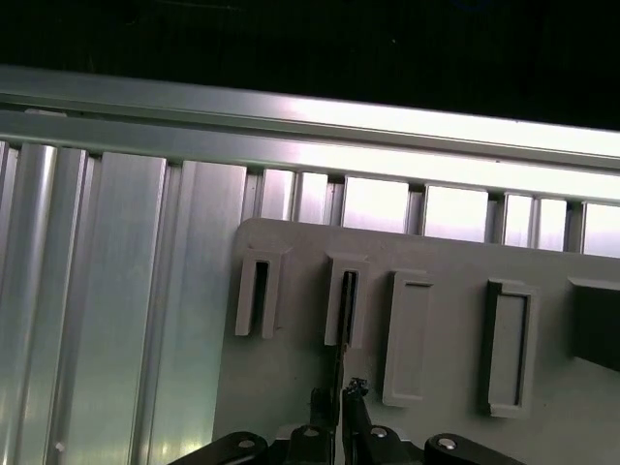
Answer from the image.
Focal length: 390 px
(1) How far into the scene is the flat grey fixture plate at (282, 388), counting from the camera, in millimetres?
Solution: 178
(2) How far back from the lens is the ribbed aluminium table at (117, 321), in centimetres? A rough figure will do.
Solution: 18
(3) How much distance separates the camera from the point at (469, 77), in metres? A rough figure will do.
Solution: 1.00
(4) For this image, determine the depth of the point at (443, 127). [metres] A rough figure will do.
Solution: 0.19
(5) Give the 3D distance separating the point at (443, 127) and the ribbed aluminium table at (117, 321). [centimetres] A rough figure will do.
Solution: 18
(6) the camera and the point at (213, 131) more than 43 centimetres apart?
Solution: no
